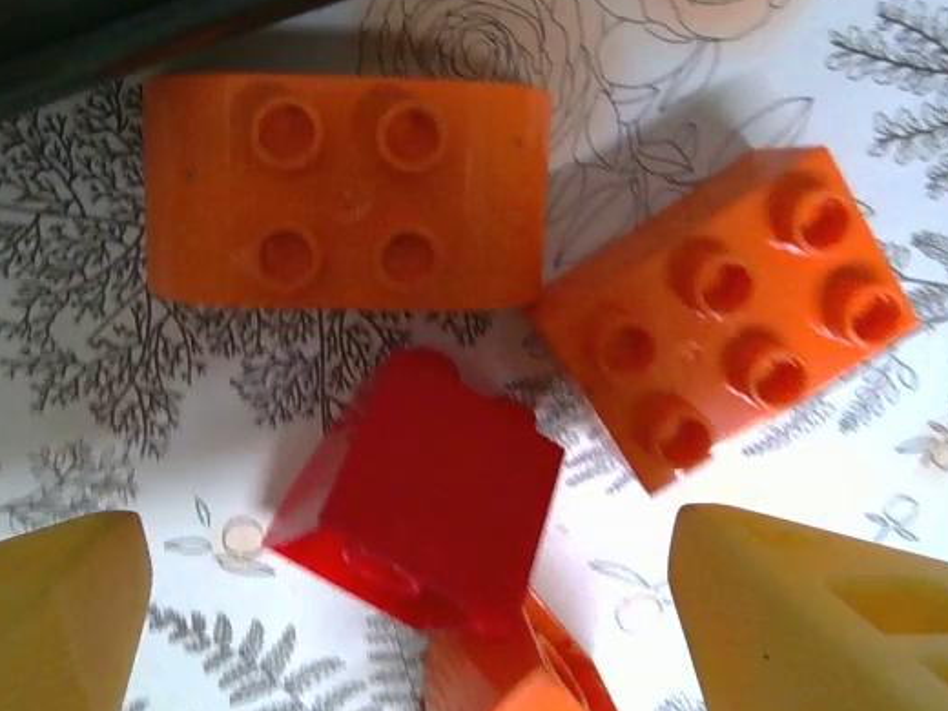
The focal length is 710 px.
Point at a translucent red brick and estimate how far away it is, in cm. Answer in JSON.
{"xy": [418, 507], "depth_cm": 10.1}
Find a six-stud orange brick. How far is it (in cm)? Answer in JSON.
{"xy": [719, 316], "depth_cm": 10.0}
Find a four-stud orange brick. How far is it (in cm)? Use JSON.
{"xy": [345, 188], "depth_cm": 9.6}
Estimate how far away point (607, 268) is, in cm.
10.7
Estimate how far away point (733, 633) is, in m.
0.077
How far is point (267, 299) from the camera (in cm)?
9.8
